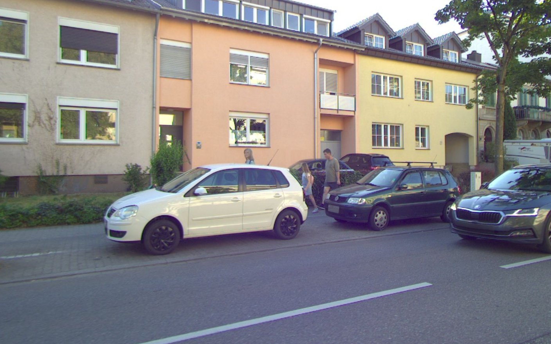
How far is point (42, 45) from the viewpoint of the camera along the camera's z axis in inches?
607

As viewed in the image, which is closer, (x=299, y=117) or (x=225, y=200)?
(x=225, y=200)

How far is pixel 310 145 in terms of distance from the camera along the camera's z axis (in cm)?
2103

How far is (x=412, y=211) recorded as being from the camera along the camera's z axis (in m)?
9.24

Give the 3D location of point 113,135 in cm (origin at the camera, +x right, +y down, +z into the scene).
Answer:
(-687, -152, 1681)

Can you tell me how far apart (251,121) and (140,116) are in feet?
23.9

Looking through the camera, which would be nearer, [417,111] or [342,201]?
[342,201]

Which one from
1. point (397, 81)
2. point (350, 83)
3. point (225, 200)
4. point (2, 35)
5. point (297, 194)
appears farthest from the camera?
point (397, 81)

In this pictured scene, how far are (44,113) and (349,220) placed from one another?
12828mm

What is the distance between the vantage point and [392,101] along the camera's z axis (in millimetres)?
23679

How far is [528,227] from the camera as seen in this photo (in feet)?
21.3

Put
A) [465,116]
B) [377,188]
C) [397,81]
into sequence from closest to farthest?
1. [377,188]
2. [397,81]
3. [465,116]

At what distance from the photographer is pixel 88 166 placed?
16297 millimetres

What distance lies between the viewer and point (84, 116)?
65.2ft

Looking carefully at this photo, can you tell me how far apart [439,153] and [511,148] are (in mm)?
5783

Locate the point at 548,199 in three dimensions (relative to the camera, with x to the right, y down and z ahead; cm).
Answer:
(468, 46, 640)

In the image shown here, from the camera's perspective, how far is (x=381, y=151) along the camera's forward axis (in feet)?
62.0

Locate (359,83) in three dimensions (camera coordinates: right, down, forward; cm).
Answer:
(505, -508, 2250)

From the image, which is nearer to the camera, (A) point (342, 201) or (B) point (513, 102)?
(A) point (342, 201)

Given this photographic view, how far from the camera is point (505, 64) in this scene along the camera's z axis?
12041 mm

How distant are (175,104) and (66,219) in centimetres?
933

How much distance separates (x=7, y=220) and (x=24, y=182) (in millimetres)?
7400

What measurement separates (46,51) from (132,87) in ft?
10.9
